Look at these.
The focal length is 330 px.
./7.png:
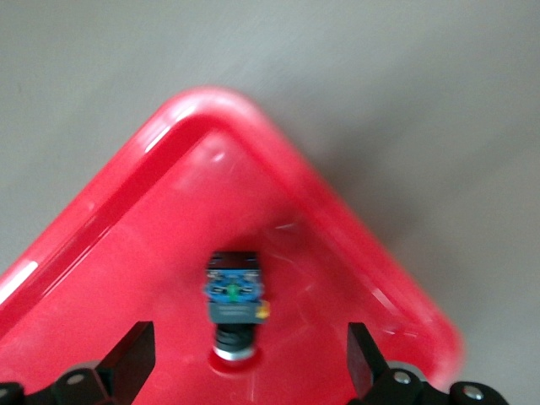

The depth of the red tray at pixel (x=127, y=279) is 0.227 metres.
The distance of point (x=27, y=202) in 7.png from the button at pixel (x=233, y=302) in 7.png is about 0.150 metres.
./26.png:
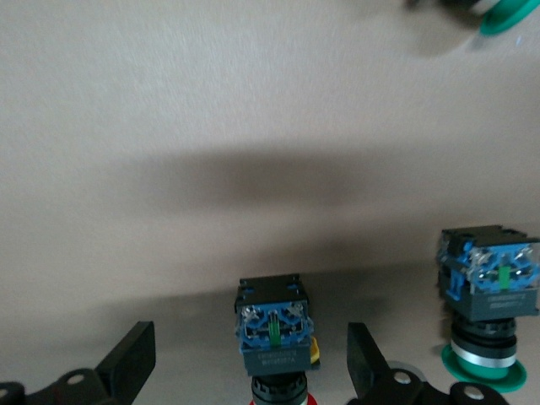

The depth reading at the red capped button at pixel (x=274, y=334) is 0.158 metres.
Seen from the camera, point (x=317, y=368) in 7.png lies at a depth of 0.251 metres.
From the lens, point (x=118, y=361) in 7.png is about 0.116 metres away.
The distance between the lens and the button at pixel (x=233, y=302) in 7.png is 0.202 metres.
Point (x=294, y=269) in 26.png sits 0.177 metres from the camera.
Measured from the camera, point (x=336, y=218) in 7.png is 0.192 metres away.
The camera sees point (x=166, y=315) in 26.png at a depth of 0.179 metres.
